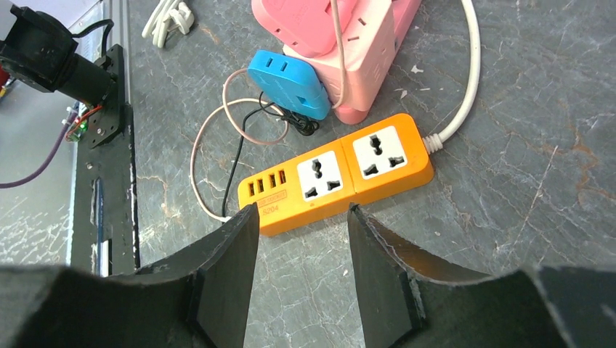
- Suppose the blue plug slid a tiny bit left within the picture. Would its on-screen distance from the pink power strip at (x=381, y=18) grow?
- yes
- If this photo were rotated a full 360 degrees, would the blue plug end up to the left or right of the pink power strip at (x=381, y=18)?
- left
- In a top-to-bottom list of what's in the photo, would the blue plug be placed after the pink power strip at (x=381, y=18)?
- yes
